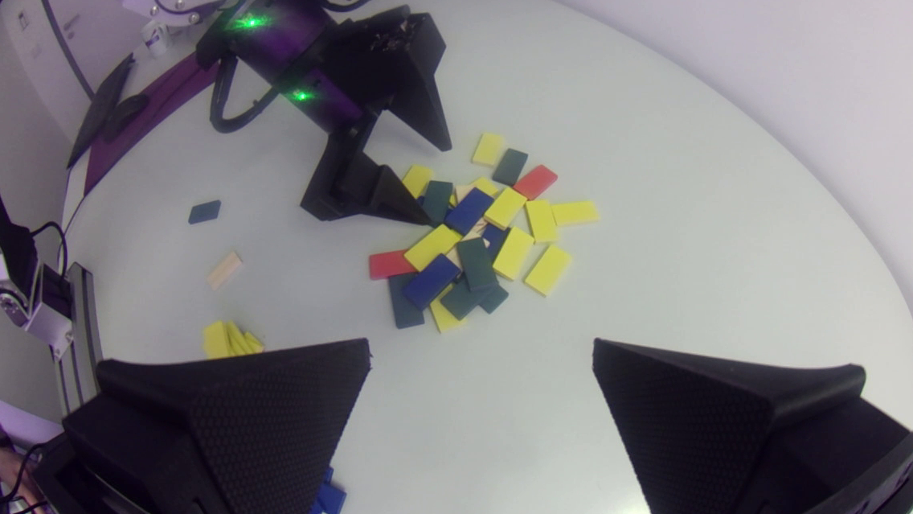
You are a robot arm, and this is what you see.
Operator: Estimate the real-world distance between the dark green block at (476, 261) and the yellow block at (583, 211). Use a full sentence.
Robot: The yellow block at (583, 211) lies at a distance from the dark green block at (476, 261) of about 11.0 centimeters.
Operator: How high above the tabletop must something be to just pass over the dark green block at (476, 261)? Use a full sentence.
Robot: Measured up from the tabletop, the highest point of the dark green block at (476, 261) is at 1.6 centimeters.
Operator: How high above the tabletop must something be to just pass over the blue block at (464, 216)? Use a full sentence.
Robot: Measured up from the tabletop, the highest point of the blue block at (464, 216) is at 1.6 centimeters.
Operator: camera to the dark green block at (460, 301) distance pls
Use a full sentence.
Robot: The dark green block at (460, 301) has a depth from the camera of 26.8 centimeters.
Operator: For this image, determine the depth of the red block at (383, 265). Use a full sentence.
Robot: The red block at (383, 265) appears at a camera distance of 28.6 centimeters.
